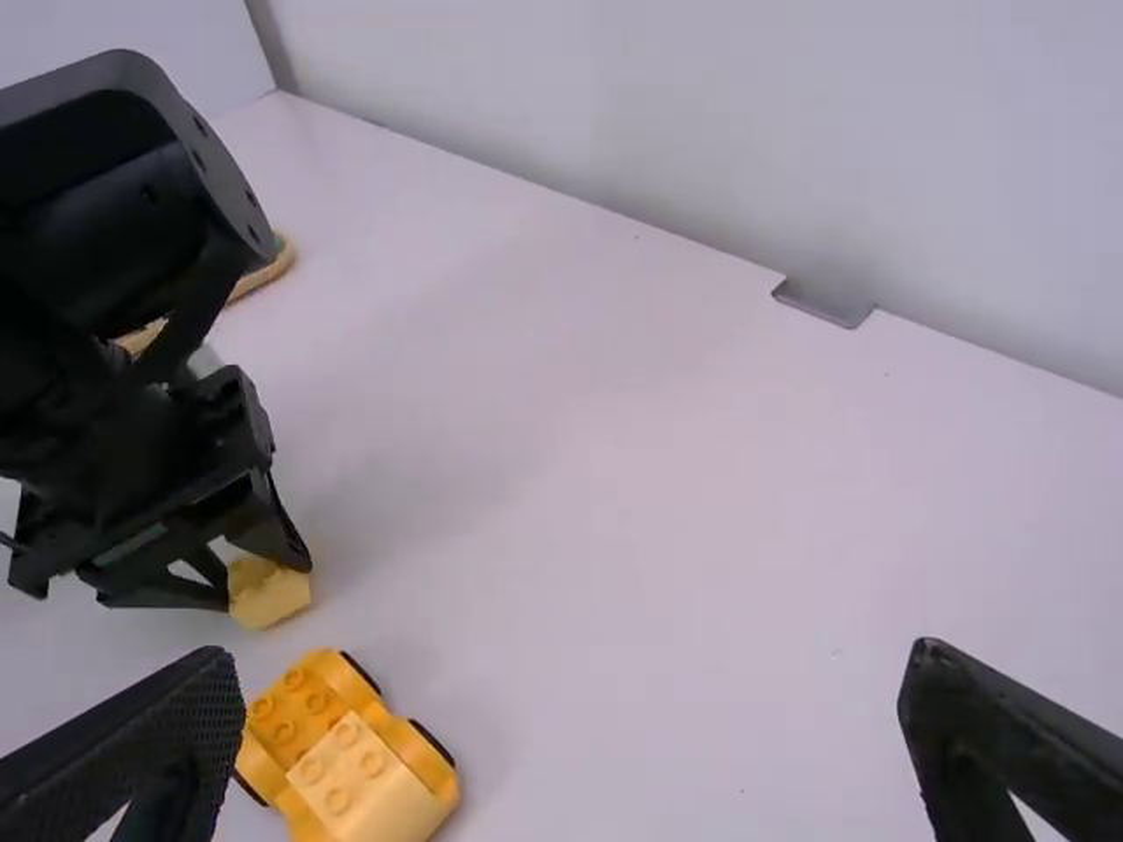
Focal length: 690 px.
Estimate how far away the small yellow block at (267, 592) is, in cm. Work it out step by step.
True span ≈ 3.6 cm
Edges: (228, 592), (309, 592)
Span in the image = 309 - 228 = 81 px
Depth = focal length * true span / span in the image = 690 * 3.6 / 81 = 30.7 cm
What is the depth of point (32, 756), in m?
0.065
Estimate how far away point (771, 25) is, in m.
0.425
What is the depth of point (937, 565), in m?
0.328
